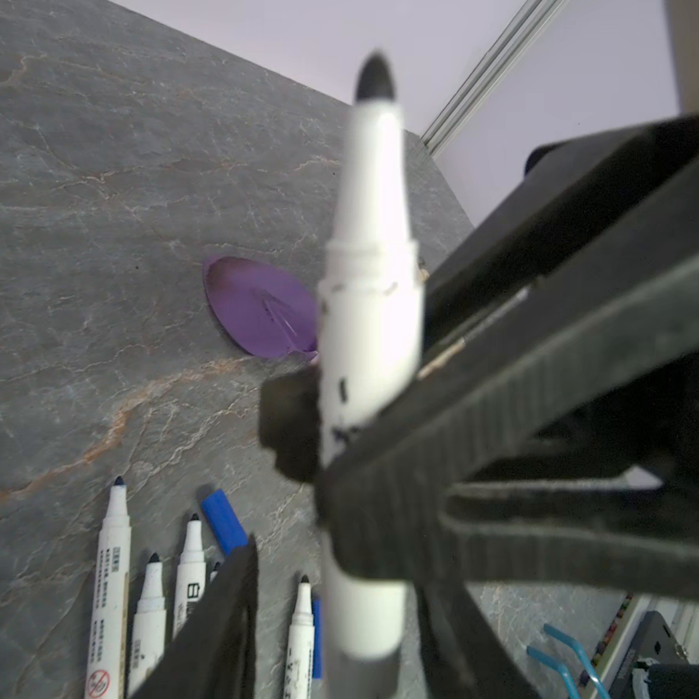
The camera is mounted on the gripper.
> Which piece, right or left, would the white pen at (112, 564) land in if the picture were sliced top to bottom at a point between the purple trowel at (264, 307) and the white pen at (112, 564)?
left
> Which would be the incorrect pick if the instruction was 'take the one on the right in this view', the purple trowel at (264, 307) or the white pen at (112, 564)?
the white pen
